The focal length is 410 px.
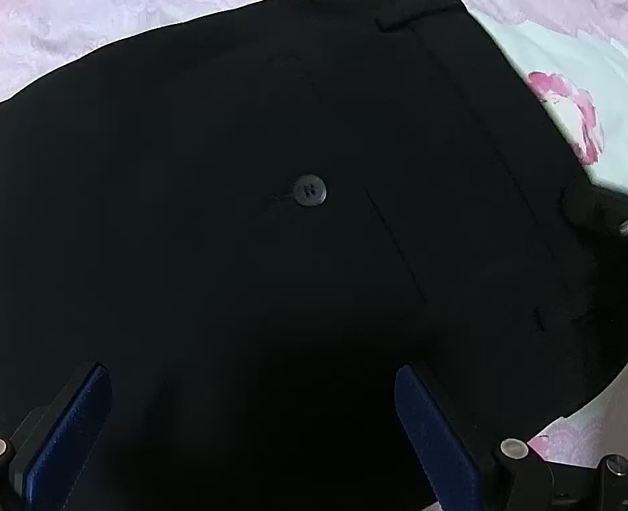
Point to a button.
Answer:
[309,190]

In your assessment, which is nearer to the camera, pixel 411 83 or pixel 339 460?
pixel 339 460

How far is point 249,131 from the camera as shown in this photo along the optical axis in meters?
0.251

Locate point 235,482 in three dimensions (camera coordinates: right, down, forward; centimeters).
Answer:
(-4.2, 13.5, 21.2)

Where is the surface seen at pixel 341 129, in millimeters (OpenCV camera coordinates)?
(19, -81, 256)

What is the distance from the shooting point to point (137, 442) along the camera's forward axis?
20.7cm

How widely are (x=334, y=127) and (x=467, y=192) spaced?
0.318 feet

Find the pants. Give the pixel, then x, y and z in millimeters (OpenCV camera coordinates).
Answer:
(258, 236), at (-33, -11, 241)

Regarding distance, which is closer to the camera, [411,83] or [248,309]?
[248,309]

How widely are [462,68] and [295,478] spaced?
0.992 feet

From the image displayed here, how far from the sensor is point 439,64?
27.2 centimetres

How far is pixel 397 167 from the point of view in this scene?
0.838 ft

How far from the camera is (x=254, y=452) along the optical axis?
217 millimetres

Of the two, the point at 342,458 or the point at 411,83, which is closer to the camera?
the point at 342,458

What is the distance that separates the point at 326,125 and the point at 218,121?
7.0cm

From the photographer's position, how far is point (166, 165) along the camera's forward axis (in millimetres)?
248

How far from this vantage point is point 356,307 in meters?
0.236

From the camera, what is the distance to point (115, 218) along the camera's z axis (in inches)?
9.51

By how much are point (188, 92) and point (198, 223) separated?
9.1cm
